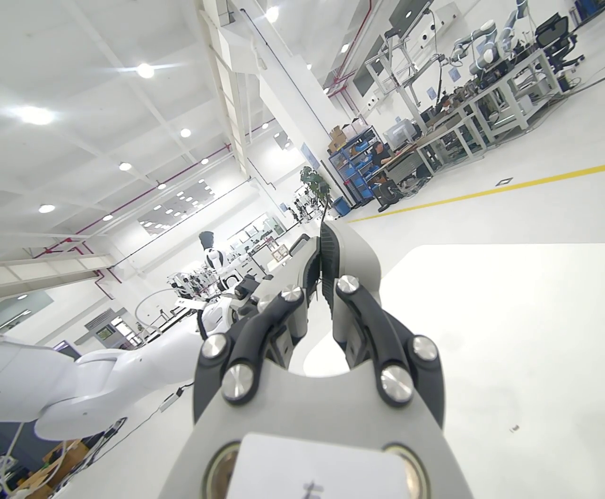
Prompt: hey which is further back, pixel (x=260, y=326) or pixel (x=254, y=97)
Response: pixel (x=254, y=97)

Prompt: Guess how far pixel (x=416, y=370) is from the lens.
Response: roughly 0.07 m

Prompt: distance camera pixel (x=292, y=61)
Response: roughly 4.35 m

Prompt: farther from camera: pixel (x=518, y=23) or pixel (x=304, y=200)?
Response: pixel (x=304, y=200)

